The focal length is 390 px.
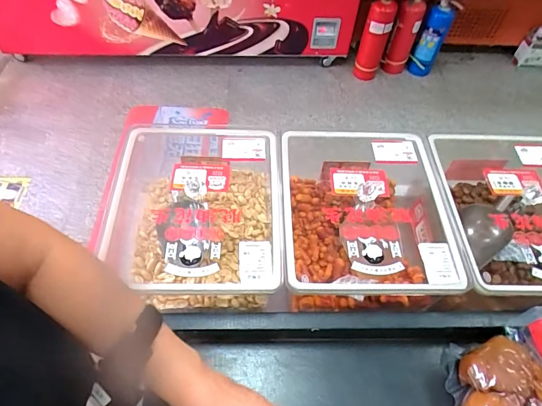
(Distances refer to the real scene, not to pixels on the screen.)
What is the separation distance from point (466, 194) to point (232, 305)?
18.54 inches

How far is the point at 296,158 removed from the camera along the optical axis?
68.2 cm

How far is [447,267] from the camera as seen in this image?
0.518 m

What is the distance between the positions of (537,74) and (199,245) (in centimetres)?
191.4

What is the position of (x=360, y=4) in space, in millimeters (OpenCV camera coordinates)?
(360, -801, 1576)

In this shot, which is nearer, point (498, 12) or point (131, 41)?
point (498, 12)

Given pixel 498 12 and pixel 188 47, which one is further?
pixel 188 47

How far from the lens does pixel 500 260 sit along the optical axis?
0.640 meters

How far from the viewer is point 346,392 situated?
1.741 feet

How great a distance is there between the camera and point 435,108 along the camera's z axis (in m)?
1.725

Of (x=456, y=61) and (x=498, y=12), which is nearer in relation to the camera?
(x=498, y=12)

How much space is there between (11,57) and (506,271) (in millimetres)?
2128

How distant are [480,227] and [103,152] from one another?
146.8 cm

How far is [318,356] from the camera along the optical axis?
1.814ft

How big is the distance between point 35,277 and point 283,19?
152.2 centimetres

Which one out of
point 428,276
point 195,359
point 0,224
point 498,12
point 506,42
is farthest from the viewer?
point 506,42

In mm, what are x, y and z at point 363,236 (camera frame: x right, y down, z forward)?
(130, 48, 542)

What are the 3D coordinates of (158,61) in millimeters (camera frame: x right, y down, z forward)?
(-545, -681, 1869)

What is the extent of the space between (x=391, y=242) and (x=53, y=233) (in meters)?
0.412

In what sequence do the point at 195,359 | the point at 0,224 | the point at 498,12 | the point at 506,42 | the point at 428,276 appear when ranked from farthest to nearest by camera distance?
1. the point at 506,42
2. the point at 498,12
3. the point at 428,276
4. the point at 195,359
5. the point at 0,224

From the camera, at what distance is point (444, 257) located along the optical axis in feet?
1.724

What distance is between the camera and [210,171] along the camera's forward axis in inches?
23.73

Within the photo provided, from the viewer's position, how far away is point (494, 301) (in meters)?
0.551
